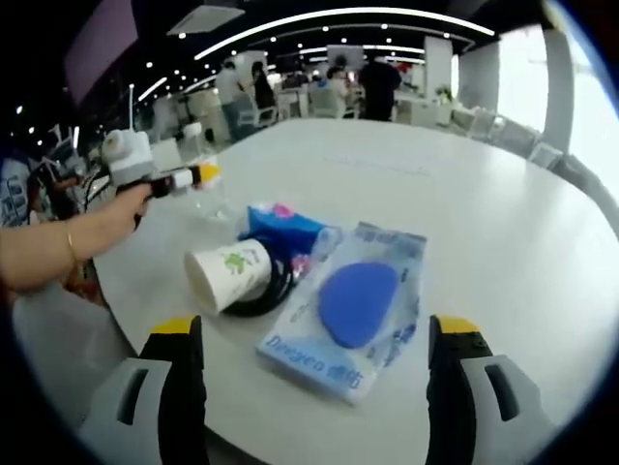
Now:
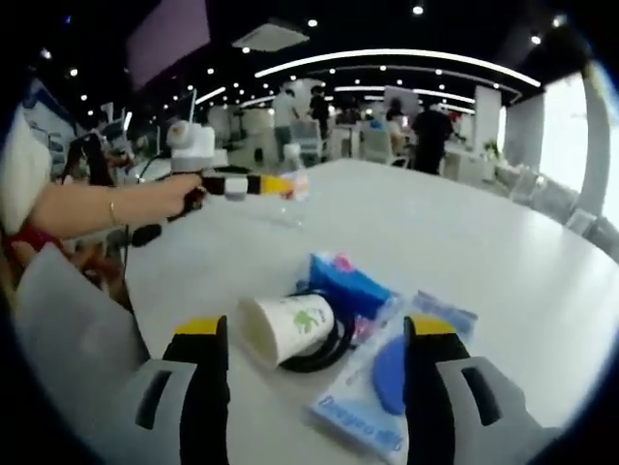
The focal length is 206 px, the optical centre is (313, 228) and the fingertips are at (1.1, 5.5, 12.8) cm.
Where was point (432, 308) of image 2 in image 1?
[376, 237]
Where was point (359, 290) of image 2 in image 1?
[293, 228]
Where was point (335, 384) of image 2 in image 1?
[279, 322]
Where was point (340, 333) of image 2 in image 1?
[281, 273]
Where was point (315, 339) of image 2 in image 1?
[254, 281]
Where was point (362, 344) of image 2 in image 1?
[302, 280]
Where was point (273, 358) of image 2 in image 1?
[214, 307]
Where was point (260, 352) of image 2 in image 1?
[205, 302]
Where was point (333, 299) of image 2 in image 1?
[271, 243]
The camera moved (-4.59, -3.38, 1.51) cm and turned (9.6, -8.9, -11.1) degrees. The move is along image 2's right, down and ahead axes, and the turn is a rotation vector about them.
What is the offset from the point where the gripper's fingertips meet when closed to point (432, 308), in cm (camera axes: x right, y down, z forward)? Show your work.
Same point in image 1: (376, 237)
Lens distortion: too large to triangulate
Depth by eye ≈ 22.5 cm
Right of the camera ≈ 15.9 cm
Down from the camera ≈ 10.6 cm
Offset = (right, down, depth) - fingertips = (15.9, 10.6, 22.5) - (1.1, 5.5, 12.8) = (14.8, 5.1, 9.7) cm
Would closing now pinch that exact spot? no
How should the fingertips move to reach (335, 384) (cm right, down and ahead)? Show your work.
Same point in image 1: (279, 322)
Lens distortion: too large to triangulate
Depth by eye ≈ 15.6 cm
Right of the camera ≈ 2.1 cm
Down from the camera ≈ 15.0 cm
Offset = (right, down, depth) - fingertips = (2.1, 15.0, 15.6) - (1.1, 5.5, 12.8) = (1.0, 9.5, 2.8) cm
Would closing now pinch that exact spot? no
